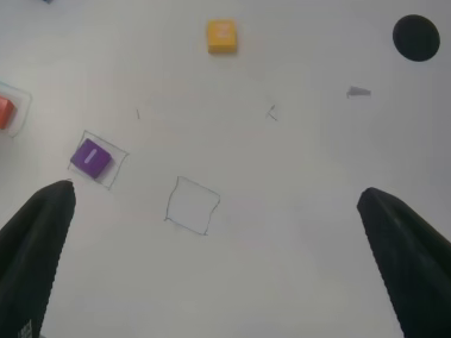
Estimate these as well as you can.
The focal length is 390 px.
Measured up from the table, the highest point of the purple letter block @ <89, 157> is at 15 mm.
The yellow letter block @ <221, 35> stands 17 mm high.
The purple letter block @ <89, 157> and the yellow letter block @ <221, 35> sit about 195 mm from each other.
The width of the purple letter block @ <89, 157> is 32 mm.
